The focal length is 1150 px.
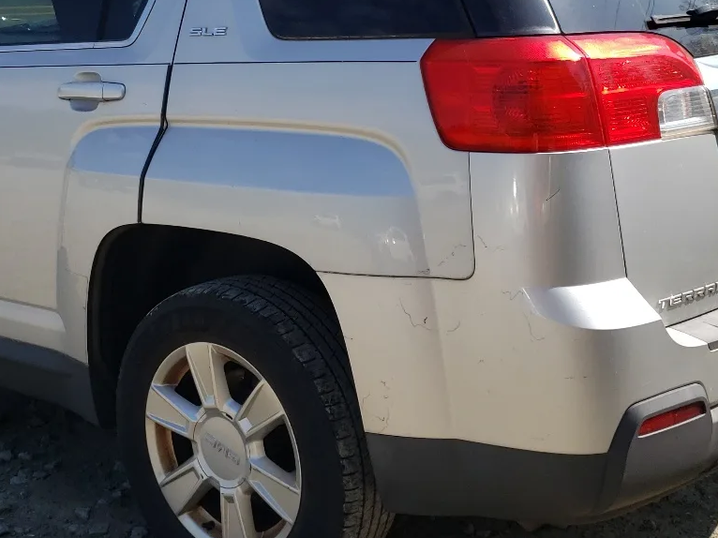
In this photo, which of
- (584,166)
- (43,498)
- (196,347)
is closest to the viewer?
(584,166)

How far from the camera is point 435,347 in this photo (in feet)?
8.22

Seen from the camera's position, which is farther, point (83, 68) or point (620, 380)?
point (83, 68)

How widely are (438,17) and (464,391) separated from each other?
0.81m

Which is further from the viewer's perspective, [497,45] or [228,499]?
[228,499]

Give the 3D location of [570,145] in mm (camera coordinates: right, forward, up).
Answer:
(425, 2374, 252)

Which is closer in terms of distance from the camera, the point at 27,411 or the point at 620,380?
the point at 620,380

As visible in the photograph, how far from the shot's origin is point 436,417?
256 centimetres

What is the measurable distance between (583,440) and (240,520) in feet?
3.12

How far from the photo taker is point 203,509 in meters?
3.10

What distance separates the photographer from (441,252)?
2.44 meters

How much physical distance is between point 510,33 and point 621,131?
306 millimetres

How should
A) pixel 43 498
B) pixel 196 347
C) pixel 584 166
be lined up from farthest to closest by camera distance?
1. pixel 43 498
2. pixel 196 347
3. pixel 584 166

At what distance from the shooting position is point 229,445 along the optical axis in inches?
114

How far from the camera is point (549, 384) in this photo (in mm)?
2417

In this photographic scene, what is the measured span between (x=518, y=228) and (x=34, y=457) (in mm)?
2258

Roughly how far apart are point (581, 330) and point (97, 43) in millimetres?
1603

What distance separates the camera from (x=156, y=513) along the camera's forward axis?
313 cm

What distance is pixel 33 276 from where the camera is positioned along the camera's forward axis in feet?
10.9

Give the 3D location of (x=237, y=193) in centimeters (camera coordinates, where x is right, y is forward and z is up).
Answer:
(-29, 272, 18)

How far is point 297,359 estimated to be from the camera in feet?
8.76

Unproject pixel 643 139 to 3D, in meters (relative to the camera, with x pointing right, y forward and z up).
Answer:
(0.59, 2.46, 0.27)

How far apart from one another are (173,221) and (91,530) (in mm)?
1132
